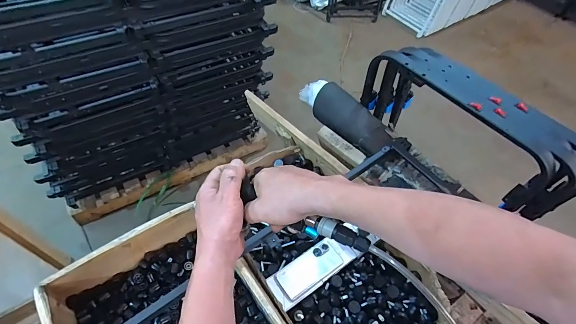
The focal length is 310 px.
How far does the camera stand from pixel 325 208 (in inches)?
13.80

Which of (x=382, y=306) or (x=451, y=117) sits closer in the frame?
(x=382, y=306)

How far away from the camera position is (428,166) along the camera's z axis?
81.3cm

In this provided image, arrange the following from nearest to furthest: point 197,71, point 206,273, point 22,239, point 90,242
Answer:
point 206,273 < point 22,239 < point 197,71 < point 90,242

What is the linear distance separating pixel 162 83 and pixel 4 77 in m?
0.48

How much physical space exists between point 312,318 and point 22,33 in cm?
111.2

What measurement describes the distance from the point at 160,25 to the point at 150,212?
3.056ft

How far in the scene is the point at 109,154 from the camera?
1.55 m

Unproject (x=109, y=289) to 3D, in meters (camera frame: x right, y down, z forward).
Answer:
(-0.404, 0.289, 0.689)

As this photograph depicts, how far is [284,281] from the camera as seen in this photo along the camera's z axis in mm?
702

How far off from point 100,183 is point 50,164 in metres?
0.28

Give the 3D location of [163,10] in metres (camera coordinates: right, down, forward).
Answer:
(-0.427, -0.517, 1.060)

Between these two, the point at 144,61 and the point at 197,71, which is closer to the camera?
the point at 144,61

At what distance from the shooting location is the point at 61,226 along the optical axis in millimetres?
1992

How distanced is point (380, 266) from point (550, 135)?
1.498 feet

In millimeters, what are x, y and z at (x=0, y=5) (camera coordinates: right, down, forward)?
(-767, -416, 824)

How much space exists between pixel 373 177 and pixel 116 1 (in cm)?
91.7

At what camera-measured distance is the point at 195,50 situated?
1.25 m

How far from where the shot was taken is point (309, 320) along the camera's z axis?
66.7 centimetres

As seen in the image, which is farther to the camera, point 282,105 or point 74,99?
point 282,105

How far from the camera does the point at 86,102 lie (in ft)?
3.77

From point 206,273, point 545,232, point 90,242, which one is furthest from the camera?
point 90,242

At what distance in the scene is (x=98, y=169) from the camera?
1.51 metres
